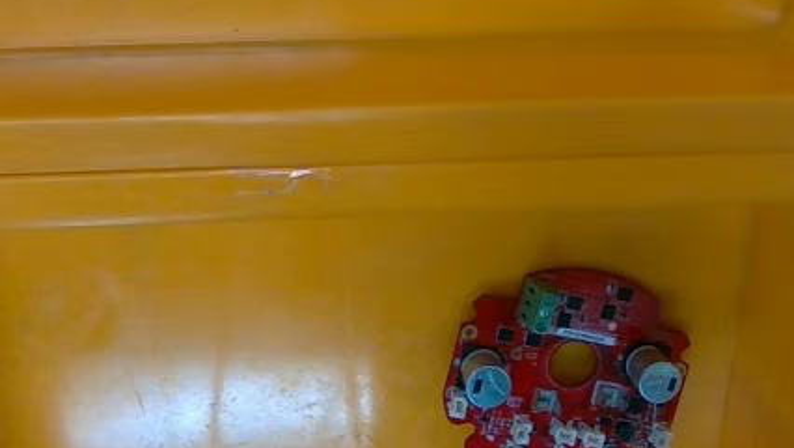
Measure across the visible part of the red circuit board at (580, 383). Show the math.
Real size ~ 8.9 cm
Edge pixels: (454, 355), (677, 406)
Size in the image = sqrt((677 - 454)**2 + (406 - 355)**2) = 229 px
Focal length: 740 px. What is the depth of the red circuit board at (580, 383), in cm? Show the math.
Depth = focal length * real size / size in the image = 740 * 8.9 / 229 = 28.8 cm
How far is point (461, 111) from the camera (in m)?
0.184
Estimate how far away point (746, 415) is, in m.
0.279
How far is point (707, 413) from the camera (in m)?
0.294
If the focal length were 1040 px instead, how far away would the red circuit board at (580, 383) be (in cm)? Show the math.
Depth = focal length * real size / size in the image = 1040 * 8.9 / 229 = 40.4 cm
